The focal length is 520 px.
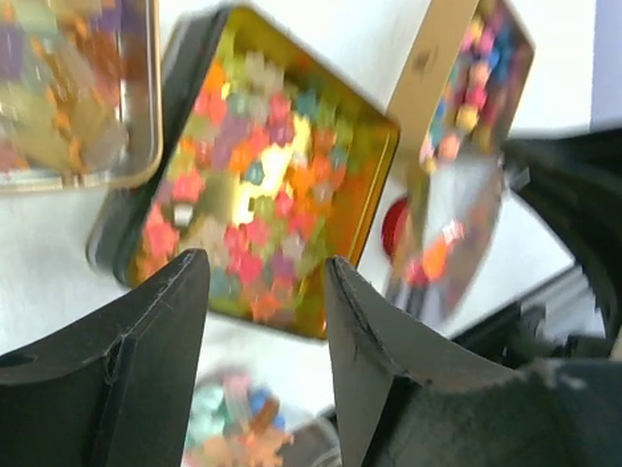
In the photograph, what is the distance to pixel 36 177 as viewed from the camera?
253mm

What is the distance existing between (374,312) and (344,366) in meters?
0.014

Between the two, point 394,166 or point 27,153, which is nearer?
point 27,153

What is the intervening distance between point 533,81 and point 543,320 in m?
0.322

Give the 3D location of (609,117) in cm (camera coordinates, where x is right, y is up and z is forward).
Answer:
(44.5, 17.4, 79.0)

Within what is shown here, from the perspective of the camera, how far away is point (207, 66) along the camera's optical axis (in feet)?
0.882

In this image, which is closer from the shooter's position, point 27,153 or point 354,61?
point 27,153

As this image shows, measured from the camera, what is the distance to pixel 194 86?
0.269m

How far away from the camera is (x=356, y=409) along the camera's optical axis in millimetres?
91

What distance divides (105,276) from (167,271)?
201 millimetres

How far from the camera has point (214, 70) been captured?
31.8 centimetres

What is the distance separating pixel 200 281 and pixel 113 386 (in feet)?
0.230

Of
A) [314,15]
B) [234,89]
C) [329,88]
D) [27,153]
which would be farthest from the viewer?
[314,15]

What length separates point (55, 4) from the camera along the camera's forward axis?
24.8cm

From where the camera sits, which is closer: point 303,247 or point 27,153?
point 27,153

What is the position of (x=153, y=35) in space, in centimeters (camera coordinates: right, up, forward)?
(-7.8, 9.8, 24.9)

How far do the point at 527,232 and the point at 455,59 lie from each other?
31.9cm

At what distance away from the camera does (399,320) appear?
0.096 metres

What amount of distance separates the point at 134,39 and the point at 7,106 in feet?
0.238

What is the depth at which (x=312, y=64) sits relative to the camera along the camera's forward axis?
32.8cm

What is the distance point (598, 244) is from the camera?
254 millimetres

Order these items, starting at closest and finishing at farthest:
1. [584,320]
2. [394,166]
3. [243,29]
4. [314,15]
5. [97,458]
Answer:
[97,458] → [243,29] → [314,15] → [394,166] → [584,320]

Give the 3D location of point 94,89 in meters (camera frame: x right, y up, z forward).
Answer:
(-0.114, 0.076, 0.265)
